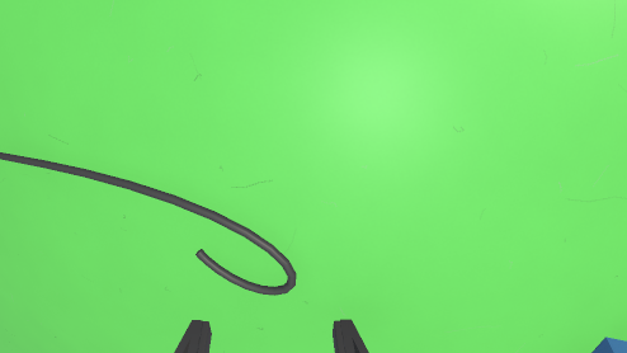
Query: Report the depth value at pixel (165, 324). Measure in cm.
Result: 14.3 cm
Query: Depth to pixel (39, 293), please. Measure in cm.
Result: 15.5 cm
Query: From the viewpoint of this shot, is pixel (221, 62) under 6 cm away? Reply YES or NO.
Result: NO
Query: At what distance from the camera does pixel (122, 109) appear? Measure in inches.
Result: 4.2 in
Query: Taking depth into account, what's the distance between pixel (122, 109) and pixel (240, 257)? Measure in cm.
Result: 6.1 cm
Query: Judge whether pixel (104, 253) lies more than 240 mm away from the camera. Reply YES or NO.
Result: NO
